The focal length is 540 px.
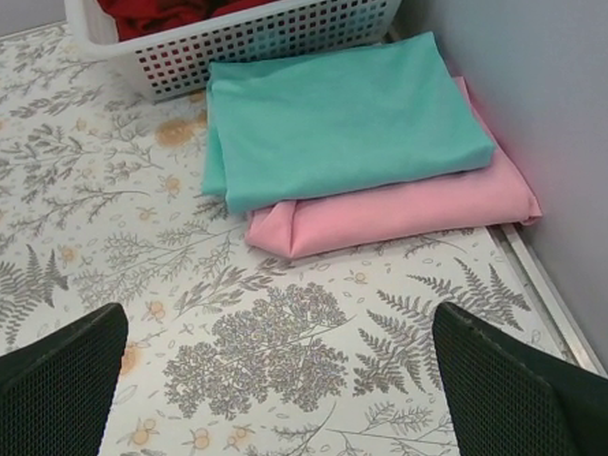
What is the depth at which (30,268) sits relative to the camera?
48.0 cm

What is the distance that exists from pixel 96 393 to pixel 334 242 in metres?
0.337

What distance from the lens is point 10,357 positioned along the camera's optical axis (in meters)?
0.101

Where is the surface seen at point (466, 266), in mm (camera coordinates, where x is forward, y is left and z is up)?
(449, -134, -33)

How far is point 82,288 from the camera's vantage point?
465 millimetres

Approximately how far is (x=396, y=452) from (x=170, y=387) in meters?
0.178

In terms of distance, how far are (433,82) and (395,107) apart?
0.051m

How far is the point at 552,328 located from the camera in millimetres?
430

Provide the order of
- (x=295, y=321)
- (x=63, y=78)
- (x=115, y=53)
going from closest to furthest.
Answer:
(x=295, y=321) < (x=115, y=53) < (x=63, y=78)

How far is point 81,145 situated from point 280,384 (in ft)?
1.089

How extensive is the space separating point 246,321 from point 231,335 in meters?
0.017

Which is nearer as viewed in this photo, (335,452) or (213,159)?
(335,452)

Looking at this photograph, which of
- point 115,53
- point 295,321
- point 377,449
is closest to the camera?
point 377,449

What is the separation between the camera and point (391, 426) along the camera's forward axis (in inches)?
15.23

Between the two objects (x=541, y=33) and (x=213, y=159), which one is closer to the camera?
(x=541, y=33)

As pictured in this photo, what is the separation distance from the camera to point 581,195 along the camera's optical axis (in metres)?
0.409

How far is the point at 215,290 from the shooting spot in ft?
1.492

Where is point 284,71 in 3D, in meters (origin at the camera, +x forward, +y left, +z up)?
(0.524, 0.019, 0.151)

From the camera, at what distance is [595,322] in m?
0.436

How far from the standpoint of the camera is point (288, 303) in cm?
44.3

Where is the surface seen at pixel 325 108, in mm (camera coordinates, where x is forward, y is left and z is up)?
(486, -19, 107)

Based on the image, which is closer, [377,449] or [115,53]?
[377,449]

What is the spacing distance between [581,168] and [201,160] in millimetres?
332
